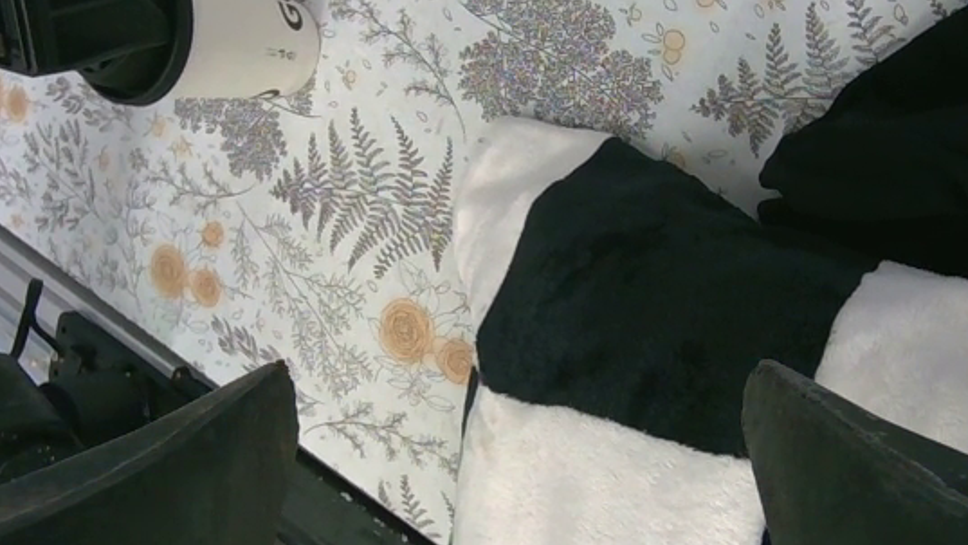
Would the gripper have to move left or right to meet the gripped cup located at (238, 29)? Answer: left
Along the direction of approach, how far does the gripped cup located at (238, 29) lie ahead of the tips (inches)? Answer: about 11.6 in
